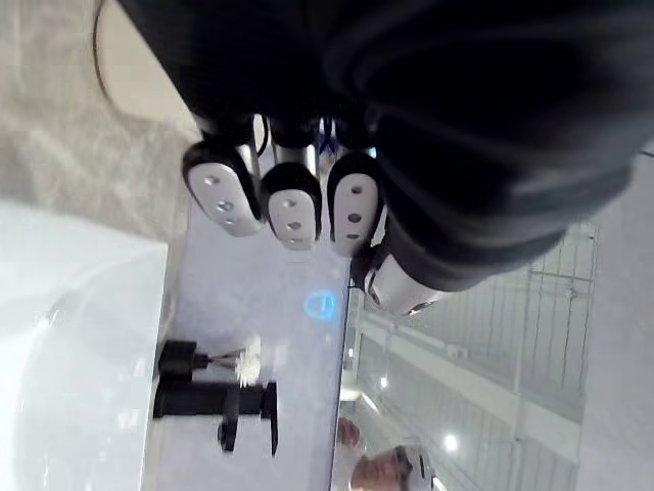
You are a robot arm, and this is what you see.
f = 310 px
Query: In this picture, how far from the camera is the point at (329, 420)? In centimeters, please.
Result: About 59.5 centimeters
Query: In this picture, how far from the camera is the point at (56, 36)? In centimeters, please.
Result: About 19.2 centimeters
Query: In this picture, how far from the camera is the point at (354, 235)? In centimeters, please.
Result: About 11.1 centimeters
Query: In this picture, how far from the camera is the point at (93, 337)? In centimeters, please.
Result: About 34.9 centimeters
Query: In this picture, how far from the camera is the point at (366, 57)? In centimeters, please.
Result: About 6.1 centimeters
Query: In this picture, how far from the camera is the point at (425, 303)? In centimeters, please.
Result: About 10.4 centimeters
